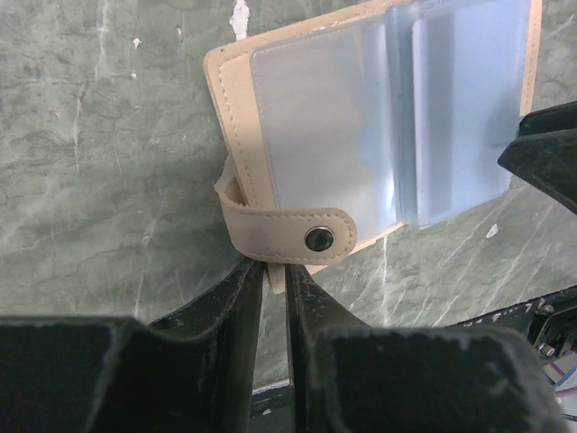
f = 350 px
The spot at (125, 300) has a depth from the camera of 13.7 centimetres.
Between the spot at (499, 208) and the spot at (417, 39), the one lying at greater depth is the spot at (499, 208).
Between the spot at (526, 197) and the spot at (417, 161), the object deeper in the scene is the spot at (526, 197).
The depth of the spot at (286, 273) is 12.5 centimetres.
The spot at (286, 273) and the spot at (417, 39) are 9.8 centimetres apart.
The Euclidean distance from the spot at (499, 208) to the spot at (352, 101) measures 14.2 centimetres.
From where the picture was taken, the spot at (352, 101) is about 13.2 centimetres away.
